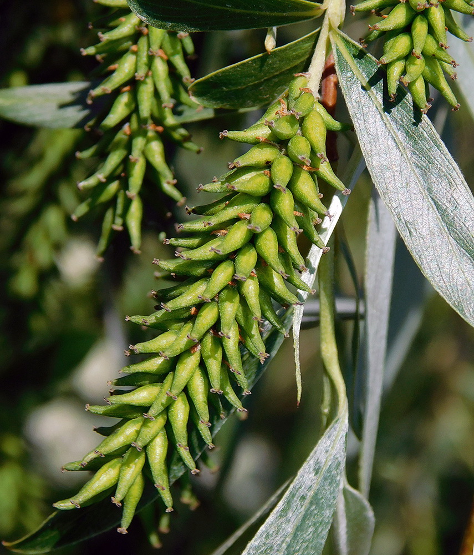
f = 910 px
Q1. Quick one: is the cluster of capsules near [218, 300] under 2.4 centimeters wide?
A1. yep

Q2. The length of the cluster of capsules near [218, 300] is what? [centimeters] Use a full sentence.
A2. A ruler laid along the cluster of capsules near [218, 300] would read about 3.4 centimeters.

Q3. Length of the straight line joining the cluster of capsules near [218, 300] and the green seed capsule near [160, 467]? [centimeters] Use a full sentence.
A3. The direct distance between the cluster of capsules near [218, 300] and the green seed capsule near [160, 467] works out to 1.3 centimeters.

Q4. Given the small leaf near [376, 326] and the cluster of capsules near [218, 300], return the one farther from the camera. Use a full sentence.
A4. Between the small leaf near [376, 326] and the cluster of capsules near [218, 300], the object deeper in the scene is the small leaf.

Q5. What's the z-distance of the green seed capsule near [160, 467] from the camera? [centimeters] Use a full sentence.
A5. Along the camera's viewing axis, the green seed capsule near [160, 467] is 6.6 centimeters out.

